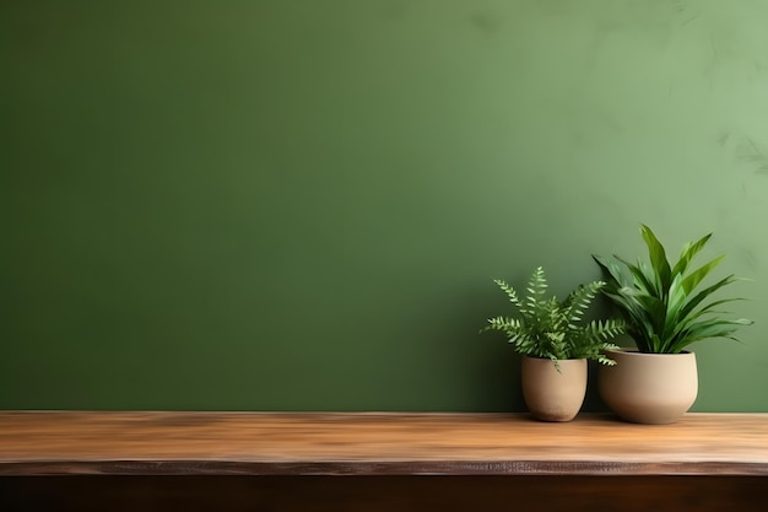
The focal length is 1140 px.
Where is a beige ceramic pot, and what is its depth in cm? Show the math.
Position in the image: (649, 386)
Edge pixels: (599, 384), (697, 386)
Size in pixels = √((697 − 599)² + (386 − 384)²) = 98 px
Actual size ≈ 15.6 cm
Depth = focal length × actual size ÷ size in pixels = 1140 × 15.6 ÷ 98 = 181.5 cm
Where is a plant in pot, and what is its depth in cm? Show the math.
Position in the image: (661, 330)
Edge pixels: (644, 421), (688, 242)
Size in pixels = √((688 − 644)² + (421 − 242)²) = 184 px
Actual size ≈ 29.9 cm
Depth = focal length × actual size ÷ size in pixels = 1140 × 29.9 ÷ 184 = 185.2 cm
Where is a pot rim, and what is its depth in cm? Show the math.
Position in the image: (644, 354)
Edge pixels: (604, 350), (692, 354)
Size in pixels = √((692 − 604)² + (354 − 350)²) = 88 px
Actual size ≈ 14.9 cm
Depth = focal length × actual size ÷ size in pixels = 1140 × 14.9 ÷ 88 = 193.0 cm
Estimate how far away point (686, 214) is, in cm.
195.7
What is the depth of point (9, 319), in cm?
189.5
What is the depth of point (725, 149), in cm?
196.1
